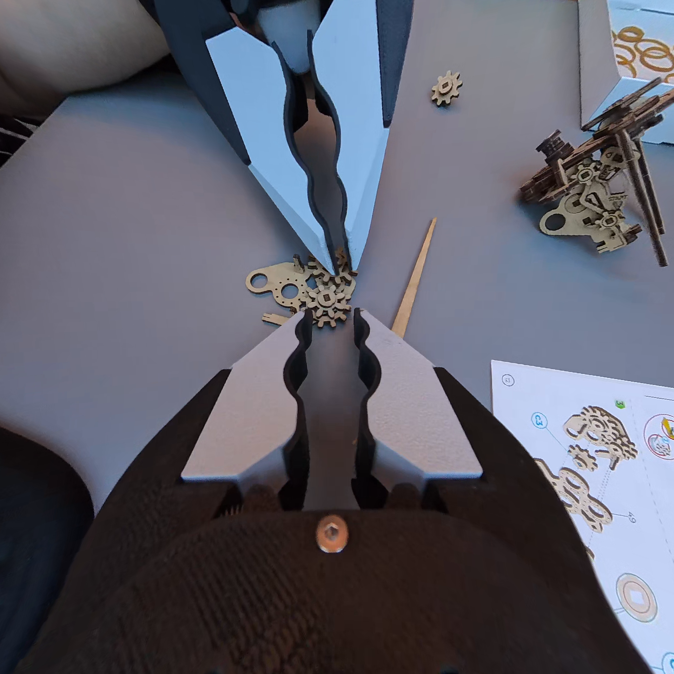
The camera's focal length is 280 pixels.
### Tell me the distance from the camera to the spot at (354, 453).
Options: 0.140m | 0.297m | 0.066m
0.140m

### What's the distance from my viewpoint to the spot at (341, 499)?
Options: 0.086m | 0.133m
0.133m

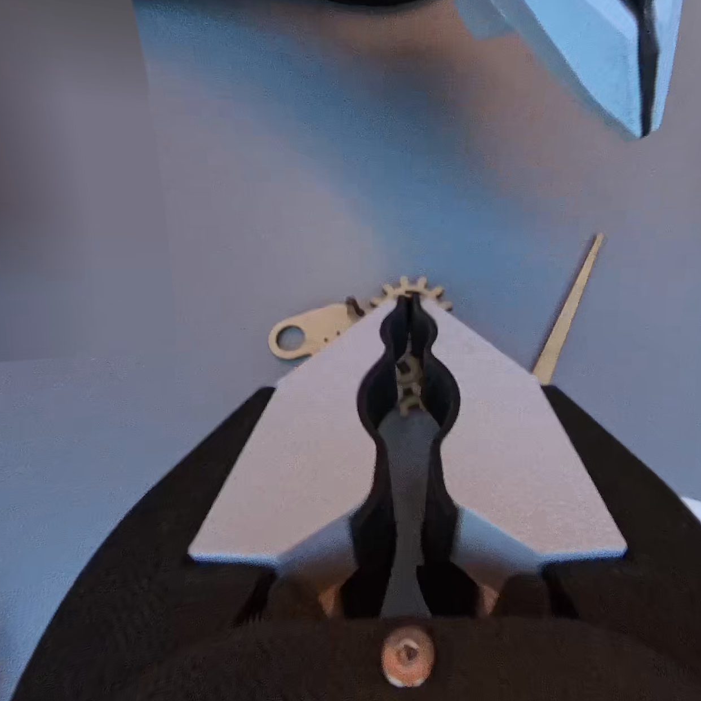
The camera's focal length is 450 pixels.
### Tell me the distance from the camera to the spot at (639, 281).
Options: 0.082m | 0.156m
0.156m

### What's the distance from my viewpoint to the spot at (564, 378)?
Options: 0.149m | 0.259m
0.149m

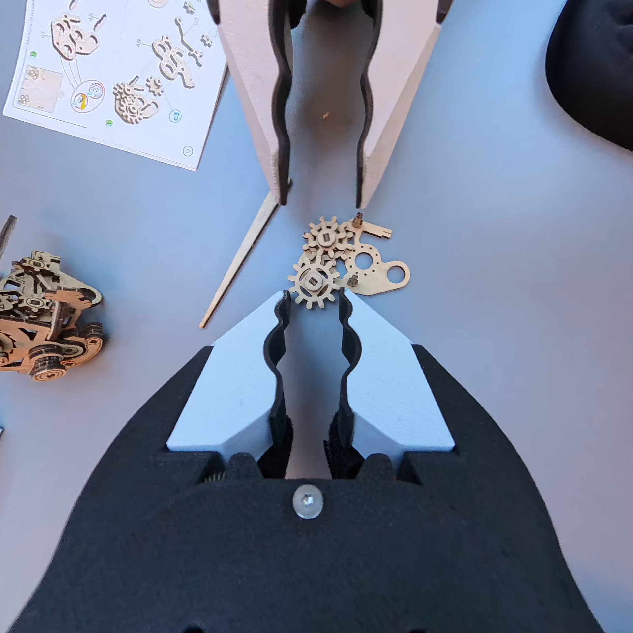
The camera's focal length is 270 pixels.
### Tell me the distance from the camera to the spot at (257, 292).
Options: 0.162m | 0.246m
0.162m

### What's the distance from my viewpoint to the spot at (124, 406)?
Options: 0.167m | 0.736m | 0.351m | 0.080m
0.167m

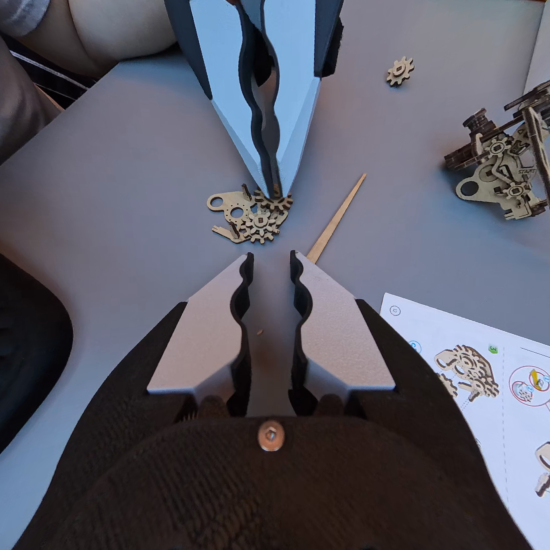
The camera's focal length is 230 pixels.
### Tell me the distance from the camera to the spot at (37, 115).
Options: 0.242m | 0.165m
0.242m

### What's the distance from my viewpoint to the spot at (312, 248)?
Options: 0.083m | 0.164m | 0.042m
0.164m

